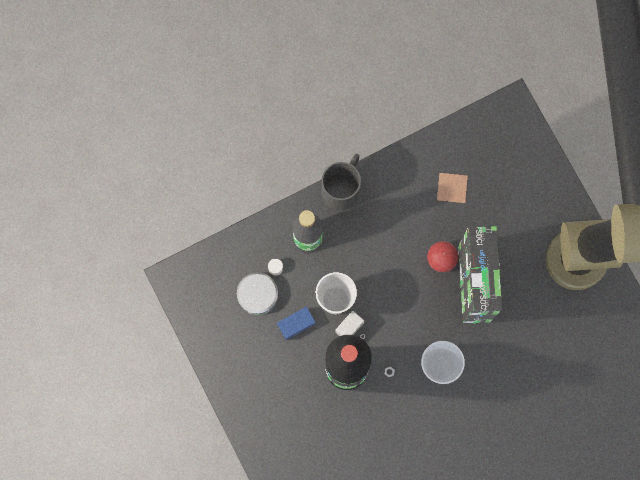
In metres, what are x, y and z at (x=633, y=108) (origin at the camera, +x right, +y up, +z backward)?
(0.516, 0.216, -2.329)

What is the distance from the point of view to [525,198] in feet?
9.80

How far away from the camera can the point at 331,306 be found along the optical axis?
2.94 metres

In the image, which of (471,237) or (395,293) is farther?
(395,293)

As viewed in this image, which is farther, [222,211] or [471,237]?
[222,211]

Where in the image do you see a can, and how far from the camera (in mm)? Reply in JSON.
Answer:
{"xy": [257, 293], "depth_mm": 2918}

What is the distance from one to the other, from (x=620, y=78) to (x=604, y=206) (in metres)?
1.32

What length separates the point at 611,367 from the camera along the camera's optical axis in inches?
115.07

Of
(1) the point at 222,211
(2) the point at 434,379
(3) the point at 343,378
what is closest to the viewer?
(3) the point at 343,378

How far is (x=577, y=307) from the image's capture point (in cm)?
294.6

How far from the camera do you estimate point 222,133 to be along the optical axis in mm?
3680

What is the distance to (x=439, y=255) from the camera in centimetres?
290.8

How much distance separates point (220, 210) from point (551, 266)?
1034 millimetres

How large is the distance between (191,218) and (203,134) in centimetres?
22.4

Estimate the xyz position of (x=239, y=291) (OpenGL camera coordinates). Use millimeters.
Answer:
(-166, -106, -2919)

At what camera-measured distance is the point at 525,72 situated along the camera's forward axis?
3708 mm

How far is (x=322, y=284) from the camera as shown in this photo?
2872 millimetres

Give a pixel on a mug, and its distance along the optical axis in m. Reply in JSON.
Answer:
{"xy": [341, 184], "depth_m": 2.991}

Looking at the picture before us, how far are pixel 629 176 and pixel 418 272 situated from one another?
738mm
